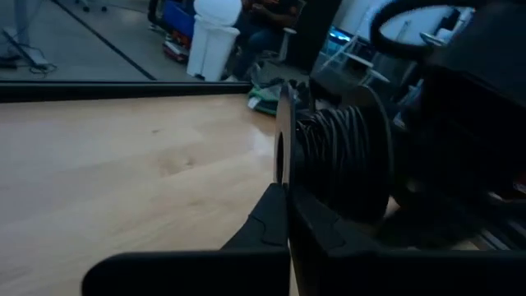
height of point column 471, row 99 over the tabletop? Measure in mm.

180 millimetres

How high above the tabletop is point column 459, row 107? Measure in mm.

175 millimetres

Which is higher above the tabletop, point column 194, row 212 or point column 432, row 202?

point column 432, row 202

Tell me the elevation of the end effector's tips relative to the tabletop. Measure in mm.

122 millimetres

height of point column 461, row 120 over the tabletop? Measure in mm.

170 millimetres

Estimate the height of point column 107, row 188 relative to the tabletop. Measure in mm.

0 millimetres

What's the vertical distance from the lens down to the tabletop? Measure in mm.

186 millimetres

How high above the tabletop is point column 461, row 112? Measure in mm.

173 millimetres

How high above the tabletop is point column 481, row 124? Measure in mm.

173 millimetres

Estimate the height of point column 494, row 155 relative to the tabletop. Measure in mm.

163 millimetres

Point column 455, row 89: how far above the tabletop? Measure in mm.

181 millimetres

